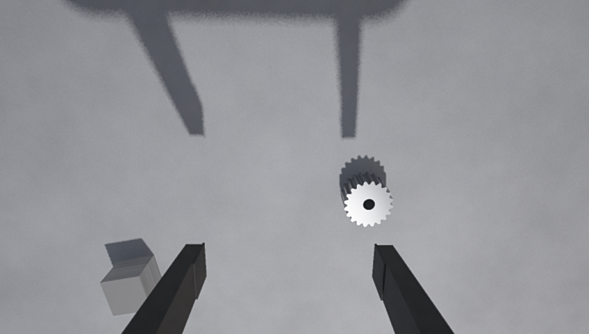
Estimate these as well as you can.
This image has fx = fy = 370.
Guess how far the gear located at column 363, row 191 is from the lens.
186 millimetres.
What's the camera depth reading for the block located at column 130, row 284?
196 millimetres.
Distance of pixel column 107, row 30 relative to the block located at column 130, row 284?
130 millimetres.
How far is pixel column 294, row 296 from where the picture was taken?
224 millimetres.
